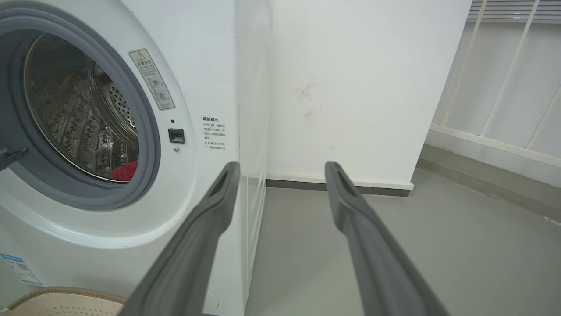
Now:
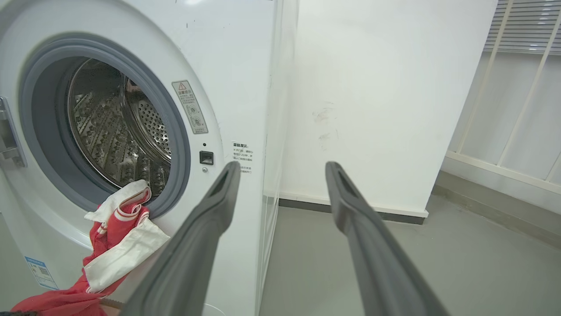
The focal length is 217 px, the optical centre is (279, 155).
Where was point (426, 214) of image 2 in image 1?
[411, 186]
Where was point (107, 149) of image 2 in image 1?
[78, 136]
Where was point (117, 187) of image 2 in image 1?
[92, 176]
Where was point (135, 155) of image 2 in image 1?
[110, 142]
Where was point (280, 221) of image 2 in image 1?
[267, 202]
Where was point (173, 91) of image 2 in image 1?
[131, 63]
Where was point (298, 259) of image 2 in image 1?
[287, 237]
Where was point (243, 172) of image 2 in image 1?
[217, 149]
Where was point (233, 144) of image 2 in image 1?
[202, 118]
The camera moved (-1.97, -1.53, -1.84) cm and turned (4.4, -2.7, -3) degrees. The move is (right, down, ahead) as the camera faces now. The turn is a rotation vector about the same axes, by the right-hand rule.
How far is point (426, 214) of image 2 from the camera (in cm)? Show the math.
In image 1: (411, 186)
Lens distortion: small
Without the rotation = (411, 186) rotated by (-4.4, 2.7, 3) degrees = (425, 212)
Parallax in y = 212 − 214 = -2 px, too small to triangulate
Estimated depth ≈ 100.7 cm
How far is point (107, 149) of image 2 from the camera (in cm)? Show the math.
In image 1: (78, 136)
Lens distortion: too large to triangulate
Estimated depth ≈ 66.8 cm
